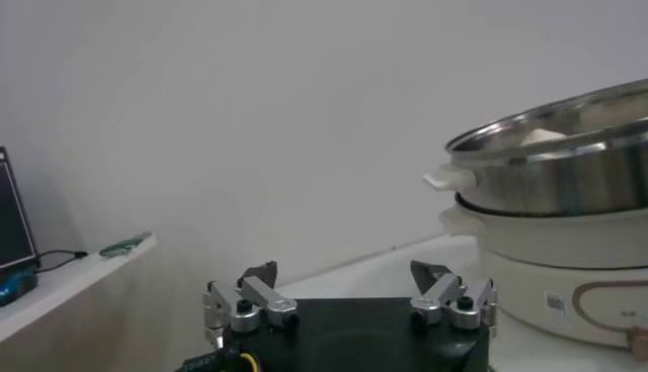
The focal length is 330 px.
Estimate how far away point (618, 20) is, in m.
0.650
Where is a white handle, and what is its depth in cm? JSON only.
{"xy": [456, 178], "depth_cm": 38.2}
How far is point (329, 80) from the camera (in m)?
0.675
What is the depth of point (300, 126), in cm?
69.2
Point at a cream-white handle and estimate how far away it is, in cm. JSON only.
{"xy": [462, 223], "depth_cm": 40.3}
